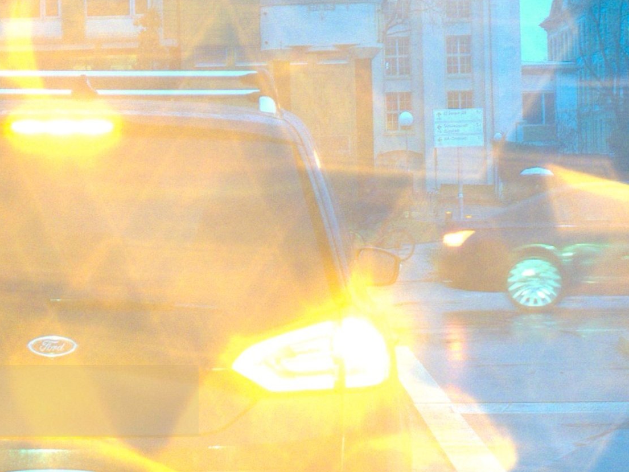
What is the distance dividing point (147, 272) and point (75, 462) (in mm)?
486

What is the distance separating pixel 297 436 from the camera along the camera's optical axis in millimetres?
4736

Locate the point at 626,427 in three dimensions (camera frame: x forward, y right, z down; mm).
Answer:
(12534, 1997, 1217)

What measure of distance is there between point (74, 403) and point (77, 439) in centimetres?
10

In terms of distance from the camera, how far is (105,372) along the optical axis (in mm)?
4748

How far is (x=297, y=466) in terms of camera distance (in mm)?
4744

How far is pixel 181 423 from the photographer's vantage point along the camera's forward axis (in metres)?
4.75

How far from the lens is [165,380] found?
4.75m

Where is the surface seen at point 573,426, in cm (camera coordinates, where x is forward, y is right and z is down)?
(1258, 166, 122)

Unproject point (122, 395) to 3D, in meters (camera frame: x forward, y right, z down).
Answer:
(4.72, -0.47, 0.38)

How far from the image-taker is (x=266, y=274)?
4.78m

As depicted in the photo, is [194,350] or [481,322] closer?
[194,350]

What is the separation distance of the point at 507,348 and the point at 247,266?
810cm

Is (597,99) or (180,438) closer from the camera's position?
(180,438)

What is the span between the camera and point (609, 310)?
12.6 metres

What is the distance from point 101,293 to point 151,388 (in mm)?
259

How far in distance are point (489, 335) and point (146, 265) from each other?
8202 millimetres

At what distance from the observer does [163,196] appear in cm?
481

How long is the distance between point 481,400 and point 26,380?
26.6 ft

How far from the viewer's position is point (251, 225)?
4802mm

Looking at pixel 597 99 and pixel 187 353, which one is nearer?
pixel 187 353
